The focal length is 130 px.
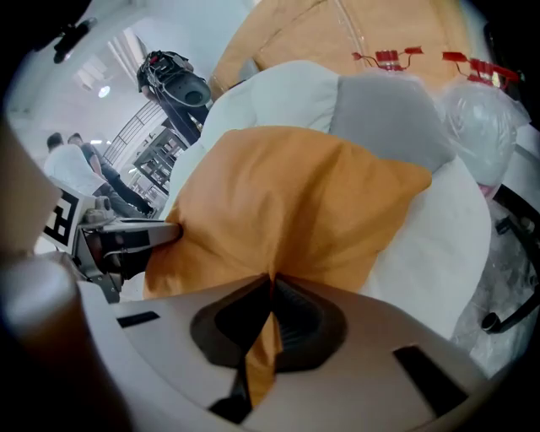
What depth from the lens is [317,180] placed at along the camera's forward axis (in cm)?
10.3

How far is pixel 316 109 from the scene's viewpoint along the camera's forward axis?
221 mm

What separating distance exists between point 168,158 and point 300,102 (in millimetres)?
2373

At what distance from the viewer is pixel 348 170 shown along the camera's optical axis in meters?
0.103

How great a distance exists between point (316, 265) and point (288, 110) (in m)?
0.315

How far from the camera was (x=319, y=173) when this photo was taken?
0.340 feet

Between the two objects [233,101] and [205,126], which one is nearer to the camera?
[233,101]

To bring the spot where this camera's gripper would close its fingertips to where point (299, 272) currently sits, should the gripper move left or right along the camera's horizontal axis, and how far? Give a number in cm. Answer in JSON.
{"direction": "right", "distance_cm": 3.1}

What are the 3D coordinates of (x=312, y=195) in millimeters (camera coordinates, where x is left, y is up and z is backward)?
(-35, 14, -105)

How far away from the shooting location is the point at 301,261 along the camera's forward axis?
0.101 m

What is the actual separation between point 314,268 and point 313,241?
0.025 metres

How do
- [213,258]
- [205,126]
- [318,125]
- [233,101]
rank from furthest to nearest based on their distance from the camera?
[205,126] > [233,101] > [318,125] > [213,258]

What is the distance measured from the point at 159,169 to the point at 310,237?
2.601m

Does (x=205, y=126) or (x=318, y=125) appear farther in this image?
(x=205, y=126)

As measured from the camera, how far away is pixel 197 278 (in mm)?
118

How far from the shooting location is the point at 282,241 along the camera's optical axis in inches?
3.85

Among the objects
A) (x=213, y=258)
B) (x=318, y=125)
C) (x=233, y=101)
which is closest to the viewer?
(x=213, y=258)

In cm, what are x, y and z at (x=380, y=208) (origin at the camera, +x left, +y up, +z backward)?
(-9.8, 0.3, -9.3)

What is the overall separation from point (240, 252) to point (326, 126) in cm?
29.1

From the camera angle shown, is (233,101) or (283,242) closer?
(283,242)

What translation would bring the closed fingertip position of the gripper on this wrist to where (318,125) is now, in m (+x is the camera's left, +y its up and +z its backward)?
(-0.107, 0.236, -0.123)

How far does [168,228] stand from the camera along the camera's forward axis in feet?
0.432

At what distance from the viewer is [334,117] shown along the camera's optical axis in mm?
220

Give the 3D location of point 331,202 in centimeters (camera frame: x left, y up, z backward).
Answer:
(-5.2, 0.8, -10.3)

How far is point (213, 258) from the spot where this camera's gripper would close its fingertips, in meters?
0.055
